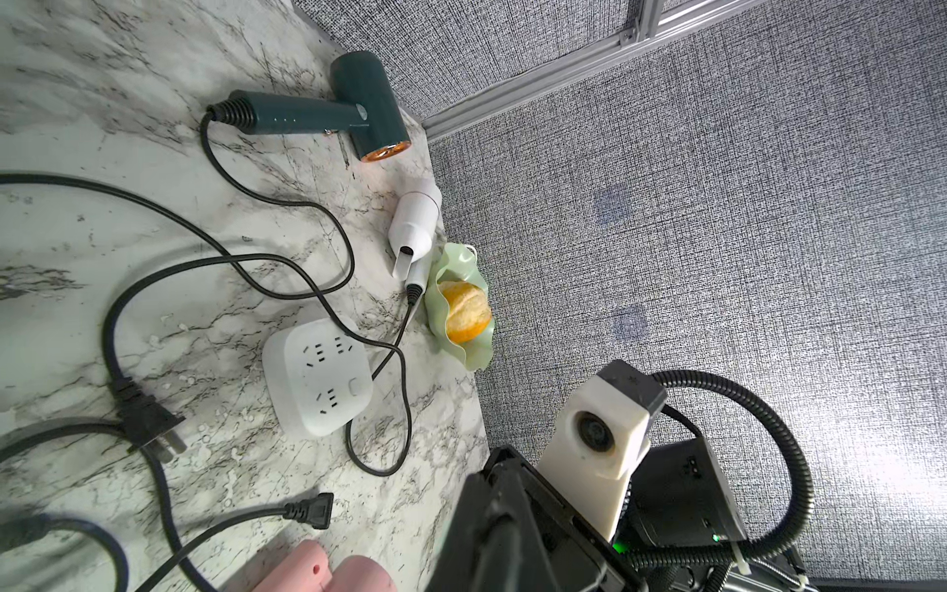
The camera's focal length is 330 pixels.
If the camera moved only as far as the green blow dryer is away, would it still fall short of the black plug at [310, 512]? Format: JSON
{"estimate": "no"}
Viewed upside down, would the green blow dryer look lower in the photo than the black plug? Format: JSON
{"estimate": "yes"}
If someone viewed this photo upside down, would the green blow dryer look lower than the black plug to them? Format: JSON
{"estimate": "yes"}
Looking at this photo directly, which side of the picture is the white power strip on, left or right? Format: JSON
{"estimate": "left"}
